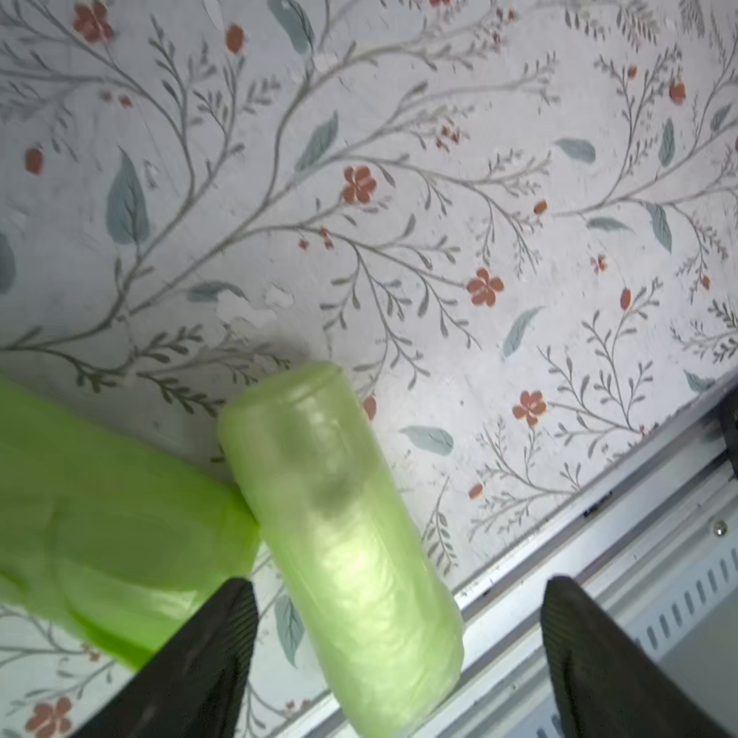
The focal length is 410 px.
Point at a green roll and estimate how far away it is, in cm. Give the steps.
Pixel: (370, 595)
Edge pixels: (283, 579), (412, 521)
Apparent span = √((412 - 283)² + (579 - 521)²) = 141 px
Real span ≈ 4.8 cm
Depth = focal length × real span / apparent span = 410 × 4.8 / 141 = 14.0 cm
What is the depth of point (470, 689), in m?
0.217
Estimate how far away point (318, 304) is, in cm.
17.8
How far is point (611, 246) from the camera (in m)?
0.223
